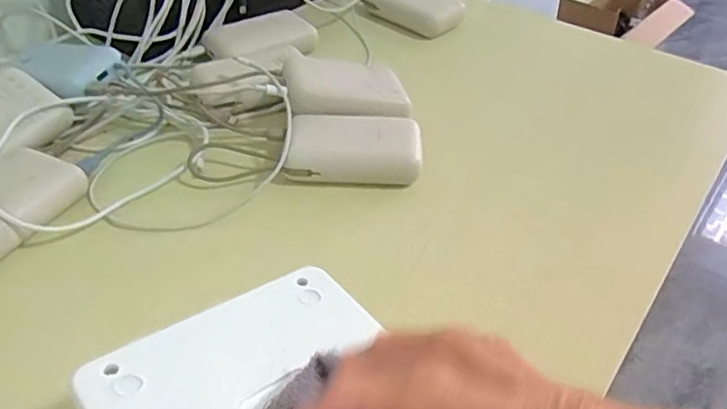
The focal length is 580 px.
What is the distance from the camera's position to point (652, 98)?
63.1cm

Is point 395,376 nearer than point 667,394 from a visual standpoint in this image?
Yes

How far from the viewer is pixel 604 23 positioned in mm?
1794

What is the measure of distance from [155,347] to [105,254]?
13.6cm

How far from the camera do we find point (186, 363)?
257mm

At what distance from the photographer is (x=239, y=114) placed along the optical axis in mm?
500

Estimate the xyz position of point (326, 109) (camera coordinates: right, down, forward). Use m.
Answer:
(-0.029, -0.075, 0.457)

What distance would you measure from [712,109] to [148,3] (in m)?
0.579

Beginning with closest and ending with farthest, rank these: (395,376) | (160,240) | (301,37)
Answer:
(395,376) < (160,240) < (301,37)

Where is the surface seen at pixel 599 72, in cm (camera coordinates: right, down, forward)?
(25.7, -14.3, 62.9)

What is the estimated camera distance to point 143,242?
382 mm

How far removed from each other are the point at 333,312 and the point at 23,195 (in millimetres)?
228

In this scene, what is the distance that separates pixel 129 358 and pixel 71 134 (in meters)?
0.286

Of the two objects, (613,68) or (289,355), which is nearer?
(289,355)

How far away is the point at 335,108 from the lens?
0.458m

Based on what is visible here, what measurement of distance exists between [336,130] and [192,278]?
0.151 meters

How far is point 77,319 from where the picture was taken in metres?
0.348

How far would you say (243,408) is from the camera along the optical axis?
24.4 cm

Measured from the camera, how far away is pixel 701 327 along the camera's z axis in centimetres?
129.3

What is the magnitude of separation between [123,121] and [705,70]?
22.09 inches

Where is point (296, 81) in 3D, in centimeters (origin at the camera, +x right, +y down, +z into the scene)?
(-5.4, -9.8, 46.4)

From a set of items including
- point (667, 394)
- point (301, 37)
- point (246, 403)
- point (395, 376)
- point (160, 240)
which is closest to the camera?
point (395, 376)

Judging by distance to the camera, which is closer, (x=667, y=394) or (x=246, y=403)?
(x=246, y=403)
